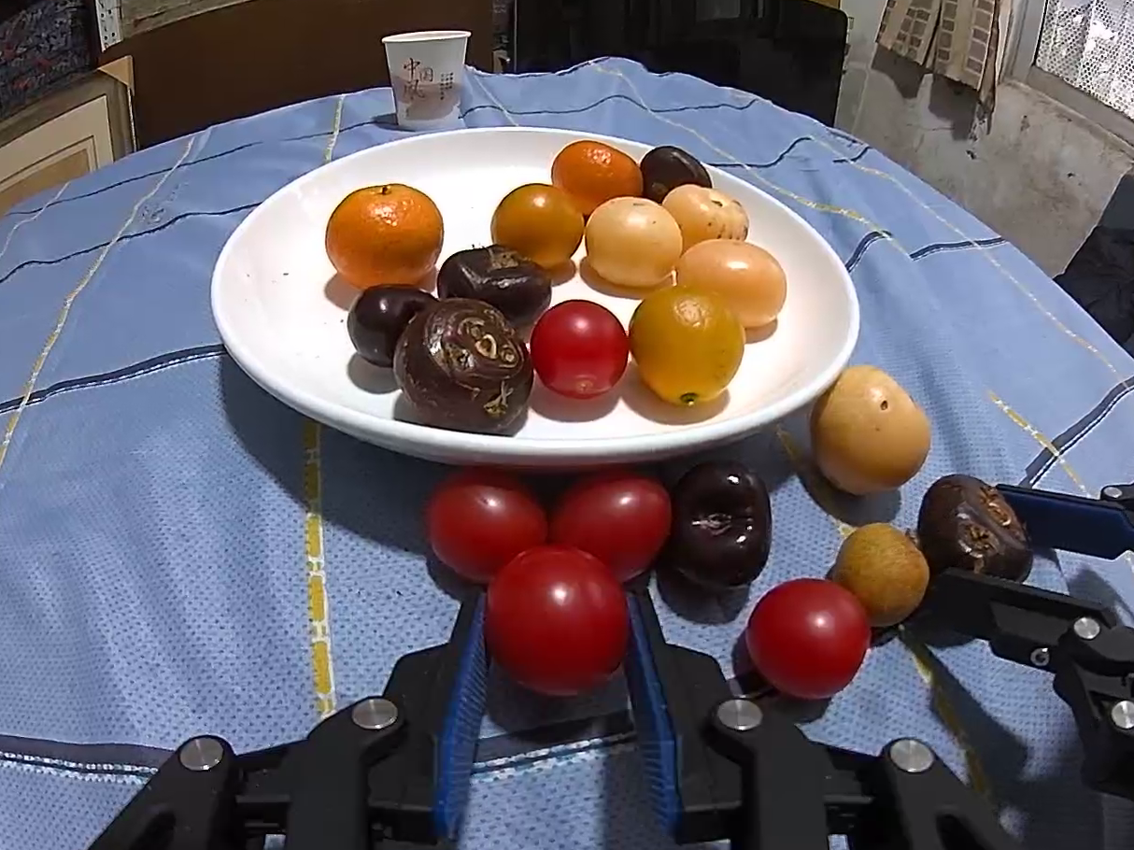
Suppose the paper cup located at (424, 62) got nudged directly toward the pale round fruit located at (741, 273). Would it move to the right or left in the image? right
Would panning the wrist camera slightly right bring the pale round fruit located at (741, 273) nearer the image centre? yes
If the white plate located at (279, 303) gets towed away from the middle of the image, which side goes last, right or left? right
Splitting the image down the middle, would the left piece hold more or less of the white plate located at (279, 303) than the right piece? more
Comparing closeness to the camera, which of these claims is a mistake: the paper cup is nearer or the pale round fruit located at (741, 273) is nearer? the paper cup is nearer
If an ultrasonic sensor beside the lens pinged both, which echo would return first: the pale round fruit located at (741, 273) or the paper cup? the pale round fruit
